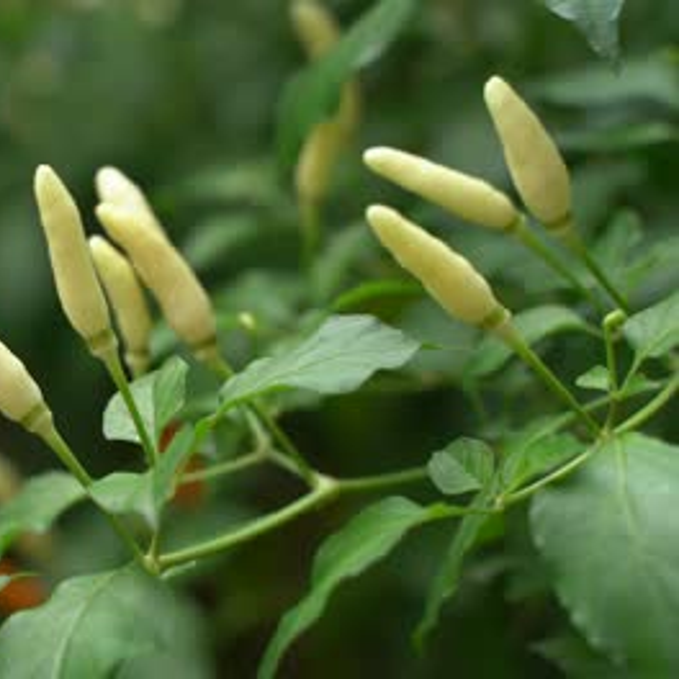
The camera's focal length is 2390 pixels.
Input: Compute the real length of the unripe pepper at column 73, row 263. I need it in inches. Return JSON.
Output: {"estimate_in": 1.4}
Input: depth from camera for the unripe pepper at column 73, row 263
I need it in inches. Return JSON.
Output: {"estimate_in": 17.0}
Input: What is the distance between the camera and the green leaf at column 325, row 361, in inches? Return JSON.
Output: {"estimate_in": 16.4}
